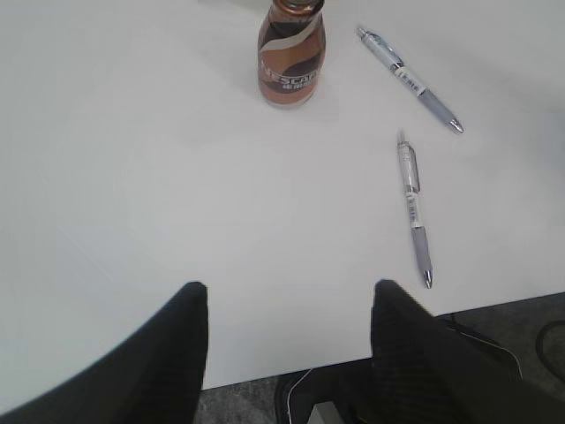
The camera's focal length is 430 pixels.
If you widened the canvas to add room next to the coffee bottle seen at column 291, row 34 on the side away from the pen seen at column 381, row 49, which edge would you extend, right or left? left
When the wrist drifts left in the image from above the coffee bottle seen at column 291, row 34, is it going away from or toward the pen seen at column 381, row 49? away from
